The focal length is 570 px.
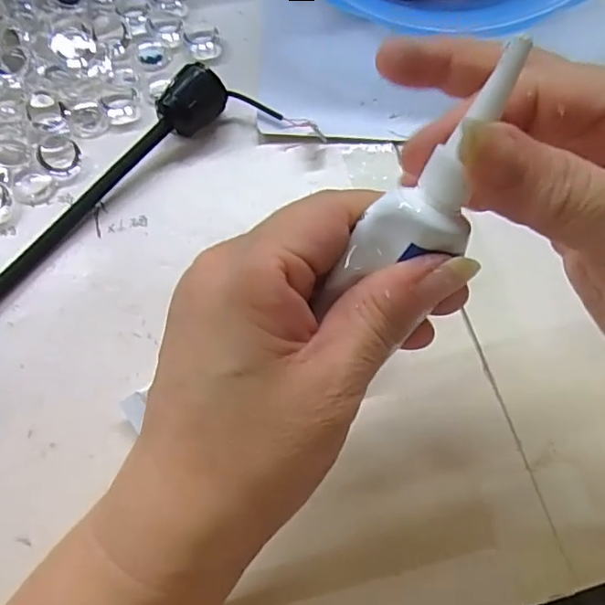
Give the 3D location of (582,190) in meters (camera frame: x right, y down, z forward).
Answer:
(0.069, -0.028, 0.140)

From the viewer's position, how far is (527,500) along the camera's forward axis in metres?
0.236

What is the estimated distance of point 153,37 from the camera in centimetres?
32.4

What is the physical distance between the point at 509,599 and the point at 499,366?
9.4 centimetres

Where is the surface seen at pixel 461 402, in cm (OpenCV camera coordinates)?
(7.1, 4.4, 25.1)

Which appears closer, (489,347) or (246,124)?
(489,347)

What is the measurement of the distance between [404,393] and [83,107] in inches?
8.80

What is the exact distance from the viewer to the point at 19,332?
25.5cm

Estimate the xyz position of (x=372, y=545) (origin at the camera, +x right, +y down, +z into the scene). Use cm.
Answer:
(2.9, 9.9, 23.1)

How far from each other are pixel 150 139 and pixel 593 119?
0.215 meters

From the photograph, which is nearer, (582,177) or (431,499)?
(582,177)

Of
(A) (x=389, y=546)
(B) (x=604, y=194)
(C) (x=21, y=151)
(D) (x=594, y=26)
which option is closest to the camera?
(B) (x=604, y=194)

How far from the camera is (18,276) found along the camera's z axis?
266mm

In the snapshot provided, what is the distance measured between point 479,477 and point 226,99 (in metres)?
0.225

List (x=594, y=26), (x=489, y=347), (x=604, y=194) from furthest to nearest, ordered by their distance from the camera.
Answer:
1. (x=594, y=26)
2. (x=489, y=347)
3. (x=604, y=194)

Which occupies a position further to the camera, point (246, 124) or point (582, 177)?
point (246, 124)

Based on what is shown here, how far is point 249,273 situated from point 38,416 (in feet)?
0.502

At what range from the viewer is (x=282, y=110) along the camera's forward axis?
302 millimetres

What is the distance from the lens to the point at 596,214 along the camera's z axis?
5.53 inches

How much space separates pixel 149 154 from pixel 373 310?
188mm

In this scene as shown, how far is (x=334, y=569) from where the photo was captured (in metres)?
0.226

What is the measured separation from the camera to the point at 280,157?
30.3cm

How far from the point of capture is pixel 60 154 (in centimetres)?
29.0
